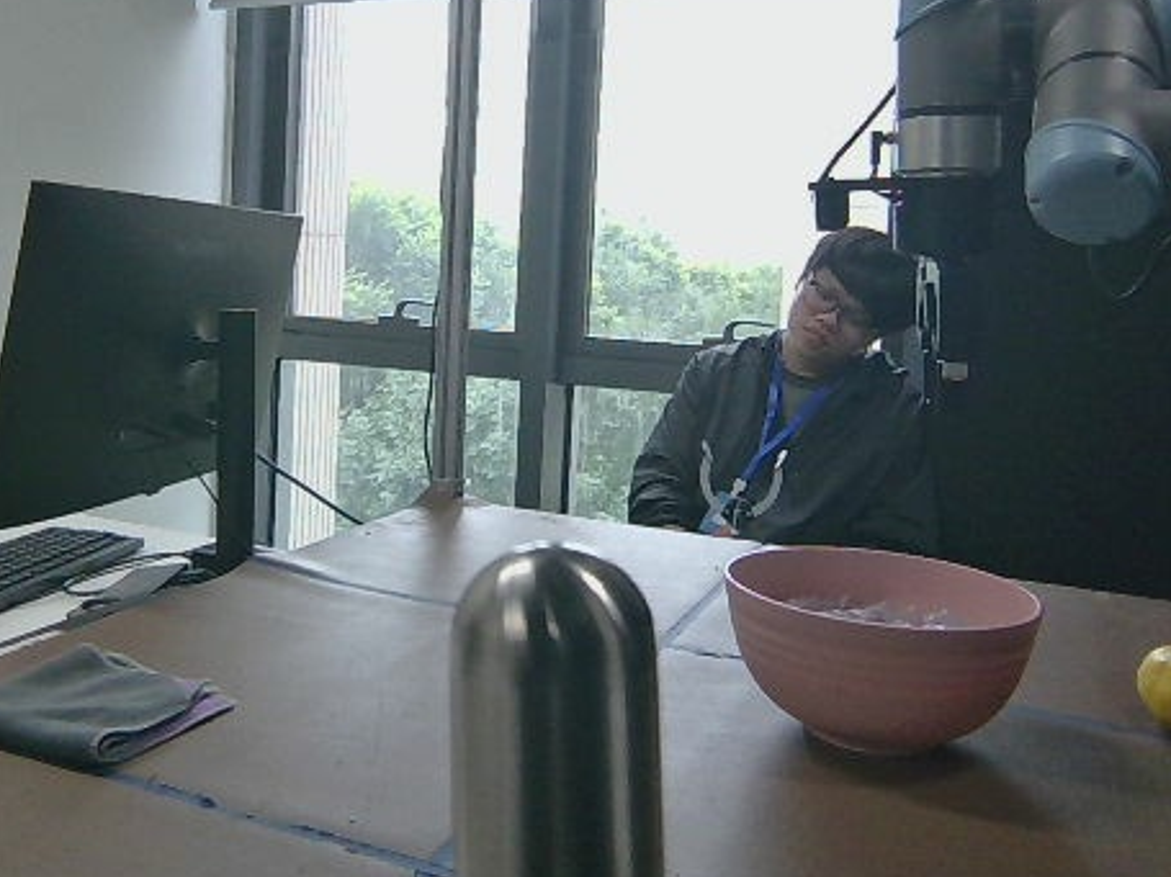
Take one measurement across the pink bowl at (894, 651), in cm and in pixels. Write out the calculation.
Physical span ≈ 16.8 cm
Opposite edges: (737, 634), (1023, 670)
Span in the image = sqrt((1023 - 737)^2 + (670 - 634)^2) = 288 px
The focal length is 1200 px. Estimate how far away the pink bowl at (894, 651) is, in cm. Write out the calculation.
Depth = focal length * physical span / span in the image = 1200 * 16.8 / 288 = 70.0 cm
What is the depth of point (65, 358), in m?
1.12
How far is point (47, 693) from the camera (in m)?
0.75
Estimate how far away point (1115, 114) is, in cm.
74.2
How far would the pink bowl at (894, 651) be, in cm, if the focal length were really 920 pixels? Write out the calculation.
Depth = focal length * physical span / span in the image = 920 * 16.8 / 288 = 53.7 cm
